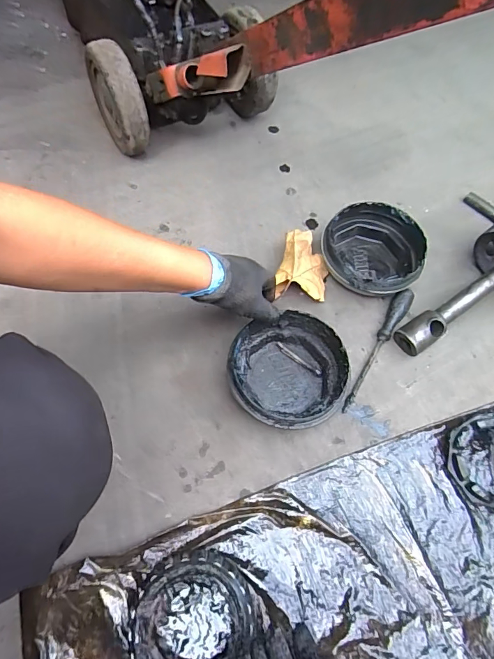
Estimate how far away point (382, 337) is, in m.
0.610
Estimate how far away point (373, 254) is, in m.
0.639
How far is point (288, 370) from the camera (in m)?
0.533
